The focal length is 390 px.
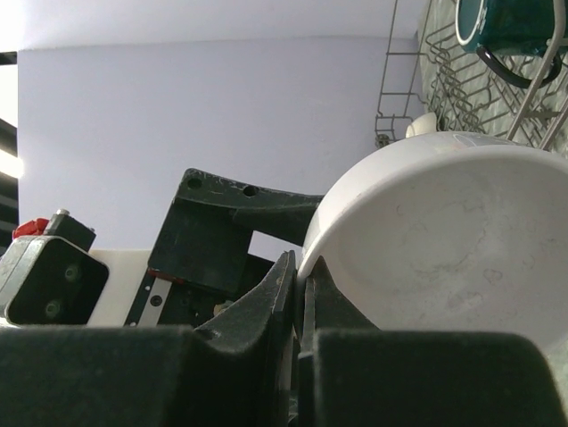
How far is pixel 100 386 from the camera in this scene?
0.105ft

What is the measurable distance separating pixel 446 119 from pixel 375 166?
0.600 m

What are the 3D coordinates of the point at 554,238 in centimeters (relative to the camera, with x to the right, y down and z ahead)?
(10.0, 0.9, 13.4)

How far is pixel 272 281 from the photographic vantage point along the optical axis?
0.110 metres

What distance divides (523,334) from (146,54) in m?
0.929

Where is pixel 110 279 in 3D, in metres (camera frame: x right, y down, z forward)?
(-0.095, 0.036, 0.221)

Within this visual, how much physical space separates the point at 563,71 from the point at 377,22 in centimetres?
54.2

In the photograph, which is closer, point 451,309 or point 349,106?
point 451,309

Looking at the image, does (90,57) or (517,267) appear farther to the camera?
(90,57)

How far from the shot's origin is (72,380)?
32 millimetres

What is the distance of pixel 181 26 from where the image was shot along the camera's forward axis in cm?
82.8

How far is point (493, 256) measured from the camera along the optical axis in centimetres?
15.4

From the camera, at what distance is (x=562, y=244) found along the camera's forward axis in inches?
5.23

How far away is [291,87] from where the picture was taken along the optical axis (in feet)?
2.804

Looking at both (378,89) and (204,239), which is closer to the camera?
(204,239)

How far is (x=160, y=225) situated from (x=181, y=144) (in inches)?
7.03

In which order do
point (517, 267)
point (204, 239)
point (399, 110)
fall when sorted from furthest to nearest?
point (399, 110), point (204, 239), point (517, 267)

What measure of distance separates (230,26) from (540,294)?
0.838 m

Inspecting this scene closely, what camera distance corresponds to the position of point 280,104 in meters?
0.851

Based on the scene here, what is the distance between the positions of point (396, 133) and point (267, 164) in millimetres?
283

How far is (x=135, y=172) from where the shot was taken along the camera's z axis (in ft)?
2.784

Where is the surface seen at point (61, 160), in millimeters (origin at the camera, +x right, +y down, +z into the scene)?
(-471, -113, 861)

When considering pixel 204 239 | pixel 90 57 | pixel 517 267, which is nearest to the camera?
pixel 517 267
